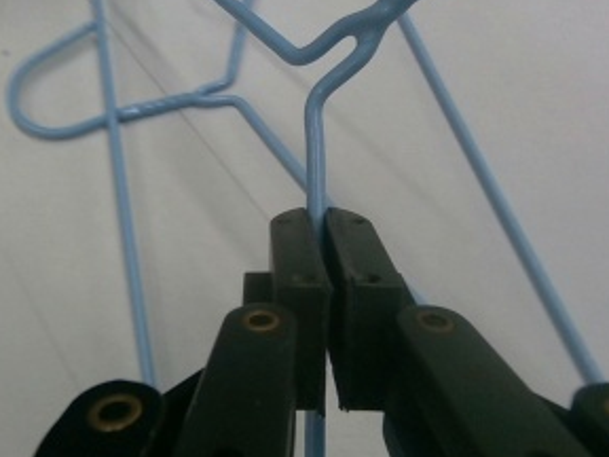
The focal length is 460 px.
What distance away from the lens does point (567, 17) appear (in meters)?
0.253

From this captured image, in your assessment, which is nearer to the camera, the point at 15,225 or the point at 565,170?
the point at 15,225

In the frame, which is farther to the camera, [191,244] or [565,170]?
[565,170]

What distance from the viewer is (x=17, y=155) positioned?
7.47 inches

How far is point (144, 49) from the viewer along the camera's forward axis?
220 millimetres

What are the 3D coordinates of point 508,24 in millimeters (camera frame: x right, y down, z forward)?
(107, -107, 247)

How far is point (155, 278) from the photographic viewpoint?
0.173m

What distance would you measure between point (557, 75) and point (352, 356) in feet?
0.719

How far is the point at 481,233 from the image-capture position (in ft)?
0.636

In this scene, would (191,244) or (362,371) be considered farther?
(191,244)

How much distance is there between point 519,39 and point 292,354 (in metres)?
0.241

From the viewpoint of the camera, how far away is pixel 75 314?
0.165 m

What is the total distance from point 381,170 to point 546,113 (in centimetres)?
8.9

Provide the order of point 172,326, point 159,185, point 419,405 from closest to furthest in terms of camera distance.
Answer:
point 419,405, point 172,326, point 159,185

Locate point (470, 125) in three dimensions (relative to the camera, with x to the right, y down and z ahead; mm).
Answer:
(76, -47, 217)

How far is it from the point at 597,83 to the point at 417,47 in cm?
9.0

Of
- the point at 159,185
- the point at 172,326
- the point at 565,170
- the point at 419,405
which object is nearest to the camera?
the point at 419,405

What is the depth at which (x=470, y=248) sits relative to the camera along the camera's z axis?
0.191m

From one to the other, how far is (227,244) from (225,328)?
11.5 centimetres

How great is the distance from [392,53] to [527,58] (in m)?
0.069

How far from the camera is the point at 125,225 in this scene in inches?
7.13

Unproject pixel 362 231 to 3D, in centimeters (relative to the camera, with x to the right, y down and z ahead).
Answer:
(1.2, 0.1, 9.7)

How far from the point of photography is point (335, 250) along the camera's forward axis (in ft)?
0.296
